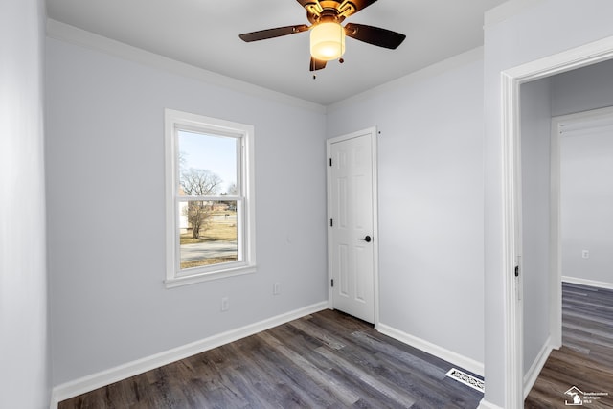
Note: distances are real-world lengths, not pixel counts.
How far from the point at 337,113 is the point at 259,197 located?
1.50m

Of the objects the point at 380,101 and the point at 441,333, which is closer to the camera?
the point at 441,333

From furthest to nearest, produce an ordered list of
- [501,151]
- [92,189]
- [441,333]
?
1. [441,333]
2. [92,189]
3. [501,151]

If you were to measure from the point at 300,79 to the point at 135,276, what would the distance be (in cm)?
238

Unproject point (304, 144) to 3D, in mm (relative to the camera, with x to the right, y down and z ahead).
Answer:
(-30, -749, 3613)

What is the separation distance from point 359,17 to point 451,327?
2.63m

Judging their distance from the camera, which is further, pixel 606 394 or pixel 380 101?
pixel 380 101

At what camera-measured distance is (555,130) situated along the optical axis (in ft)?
8.97

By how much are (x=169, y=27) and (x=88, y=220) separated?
1.55 metres

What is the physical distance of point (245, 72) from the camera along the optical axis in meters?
2.83

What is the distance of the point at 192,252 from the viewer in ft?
9.30

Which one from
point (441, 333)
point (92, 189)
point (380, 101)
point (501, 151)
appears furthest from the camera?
point (380, 101)

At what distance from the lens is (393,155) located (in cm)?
307

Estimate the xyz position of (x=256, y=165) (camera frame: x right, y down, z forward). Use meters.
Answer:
(-0.55, -0.43, 3.18)

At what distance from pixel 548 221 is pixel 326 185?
2.34 m

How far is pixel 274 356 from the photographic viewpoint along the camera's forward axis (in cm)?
268

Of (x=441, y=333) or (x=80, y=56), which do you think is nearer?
(x=80, y=56)

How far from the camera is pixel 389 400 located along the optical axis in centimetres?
209

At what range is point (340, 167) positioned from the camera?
12.0 ft

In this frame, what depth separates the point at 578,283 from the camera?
4.80m

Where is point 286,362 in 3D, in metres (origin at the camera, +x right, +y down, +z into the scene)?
(-0.17, 1.40, 2.59)

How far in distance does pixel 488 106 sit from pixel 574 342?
2.66 meters

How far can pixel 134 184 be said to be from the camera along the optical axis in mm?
2412
